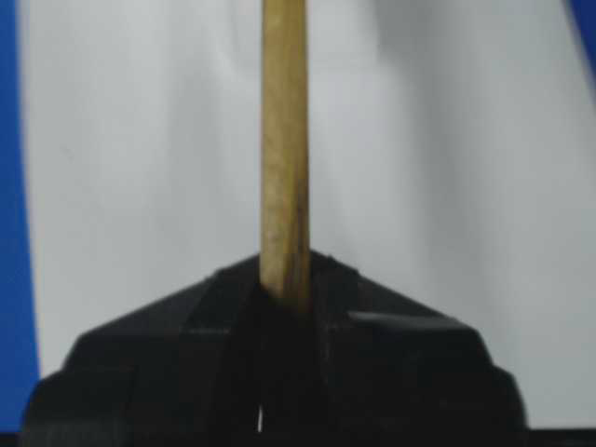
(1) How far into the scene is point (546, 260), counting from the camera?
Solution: Looks like 23.2 centimeters.
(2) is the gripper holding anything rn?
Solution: Yes, the black gripper fingers look closed around the lower part of a wooden stick.
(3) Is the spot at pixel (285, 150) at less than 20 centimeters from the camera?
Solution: Yes
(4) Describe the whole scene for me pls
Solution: A light brown wooden stick runs from the top of the view down to the black gripper at the bottom. Behind it is a blurry white or pale grey surface with bright blue at its edges.
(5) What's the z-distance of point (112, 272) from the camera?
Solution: About 24.0 centimeters from the camera.
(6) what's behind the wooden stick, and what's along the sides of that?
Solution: A whitish panel-like surface is behind the stick, with blue along its left and right sides.
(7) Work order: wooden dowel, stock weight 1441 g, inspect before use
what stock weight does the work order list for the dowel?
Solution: The work order lists a stock weight of 1441 g.
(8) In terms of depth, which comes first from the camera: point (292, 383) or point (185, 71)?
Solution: Point (292, 383) sits closer.
